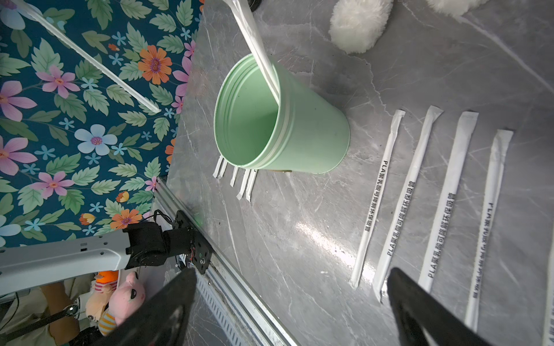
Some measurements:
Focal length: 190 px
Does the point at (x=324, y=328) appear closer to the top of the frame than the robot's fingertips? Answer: No.
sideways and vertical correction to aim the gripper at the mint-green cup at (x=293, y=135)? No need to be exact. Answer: Right by 0.01 m, then up by 0.03 m.
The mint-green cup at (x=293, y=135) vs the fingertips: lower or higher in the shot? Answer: Higher.
